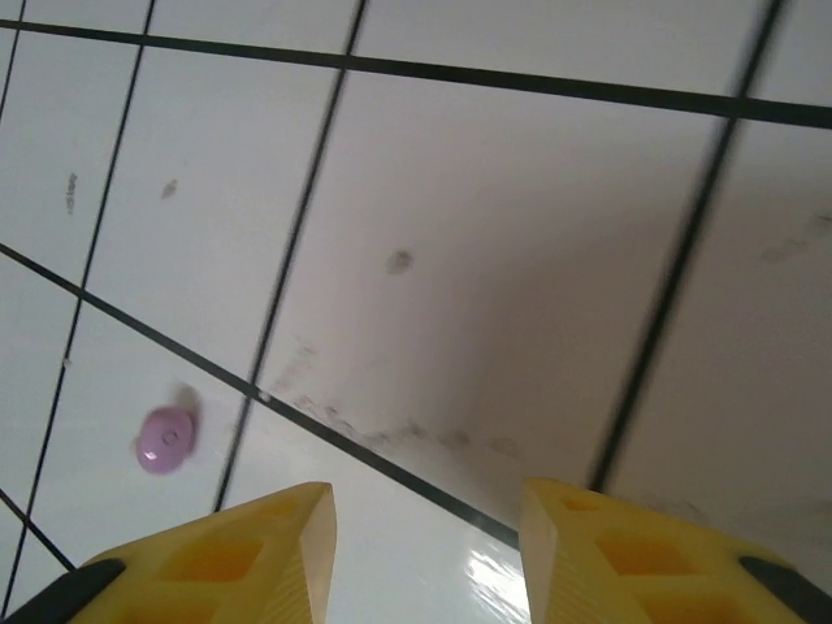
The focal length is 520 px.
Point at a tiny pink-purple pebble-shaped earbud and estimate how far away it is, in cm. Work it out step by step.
Location: (165, 438)
Opposite edges: (165, 407), (165, 472)
Size in pixels = 472 - 407 = 65 px
Actual size ~ 2.0 cm
Depth = focal length * actual size / size in pixels = 520 * 2.0 / 65 = 16.0 cm
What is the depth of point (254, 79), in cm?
16.3
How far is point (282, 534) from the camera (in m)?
0.070
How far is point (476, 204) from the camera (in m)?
0.124
